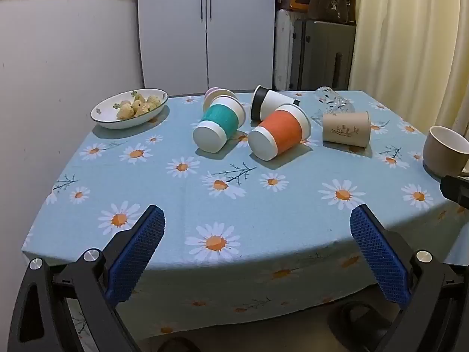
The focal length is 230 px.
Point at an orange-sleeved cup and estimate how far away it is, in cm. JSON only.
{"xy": [280, 132], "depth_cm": 35.9}
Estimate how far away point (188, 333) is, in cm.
42.8
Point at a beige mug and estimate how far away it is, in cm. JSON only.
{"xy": [448, 151], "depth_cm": 29.4}
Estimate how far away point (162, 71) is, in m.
1.572
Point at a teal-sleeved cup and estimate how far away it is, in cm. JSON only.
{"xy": [216, 127], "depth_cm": 36.8}
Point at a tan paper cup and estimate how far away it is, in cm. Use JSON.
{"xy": [345, 129], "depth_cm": 39.2}
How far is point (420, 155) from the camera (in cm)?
39.7
